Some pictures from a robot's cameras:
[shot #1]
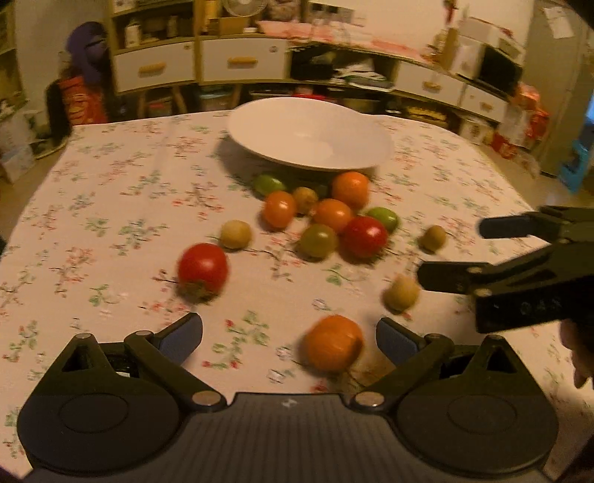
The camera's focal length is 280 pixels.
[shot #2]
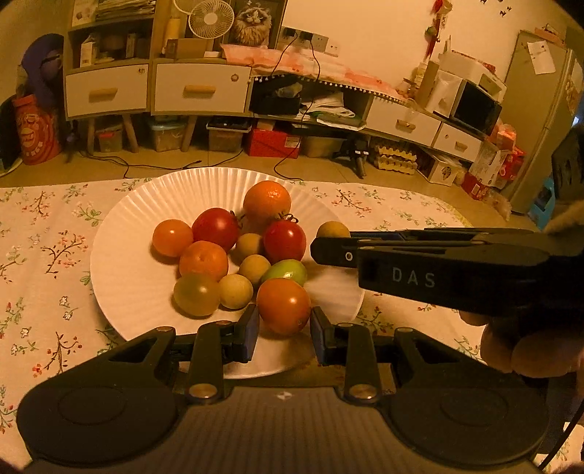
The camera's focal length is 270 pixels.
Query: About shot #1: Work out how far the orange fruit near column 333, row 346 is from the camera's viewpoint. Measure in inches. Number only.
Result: 6.3
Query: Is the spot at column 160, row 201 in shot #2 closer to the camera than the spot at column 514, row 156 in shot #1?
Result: Yes.
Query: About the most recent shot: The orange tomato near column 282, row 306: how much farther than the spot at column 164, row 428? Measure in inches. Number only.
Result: 3.9
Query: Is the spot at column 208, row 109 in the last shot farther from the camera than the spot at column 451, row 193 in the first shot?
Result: Yes.
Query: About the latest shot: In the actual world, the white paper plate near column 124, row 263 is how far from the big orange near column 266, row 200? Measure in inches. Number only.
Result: 4.8
